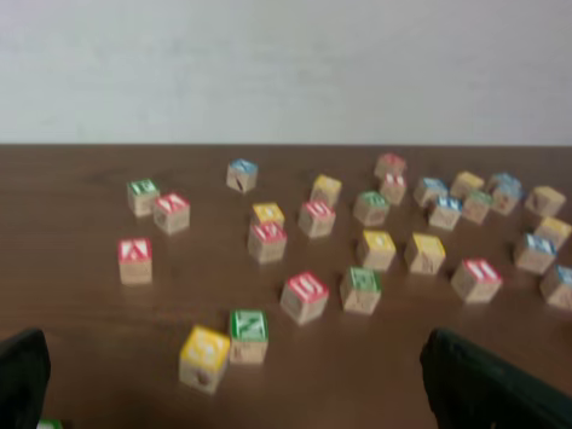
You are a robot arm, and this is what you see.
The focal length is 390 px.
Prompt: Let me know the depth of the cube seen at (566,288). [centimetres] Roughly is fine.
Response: About 40 cm

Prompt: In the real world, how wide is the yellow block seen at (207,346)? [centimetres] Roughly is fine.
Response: About 3 cm

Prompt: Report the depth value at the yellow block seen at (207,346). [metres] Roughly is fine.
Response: About 0.30 m

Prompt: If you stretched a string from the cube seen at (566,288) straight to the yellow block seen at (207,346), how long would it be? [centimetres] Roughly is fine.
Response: About 38 cm

